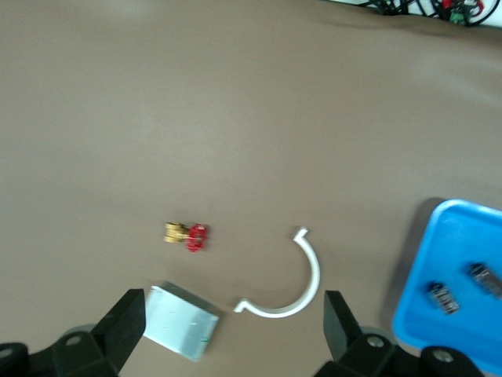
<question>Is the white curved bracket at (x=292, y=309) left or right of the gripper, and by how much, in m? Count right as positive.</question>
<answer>0.080</answer>
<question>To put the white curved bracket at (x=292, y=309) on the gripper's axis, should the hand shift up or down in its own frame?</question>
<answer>down</answer>
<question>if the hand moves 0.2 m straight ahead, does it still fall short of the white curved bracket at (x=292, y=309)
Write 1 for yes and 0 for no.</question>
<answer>1</answer>
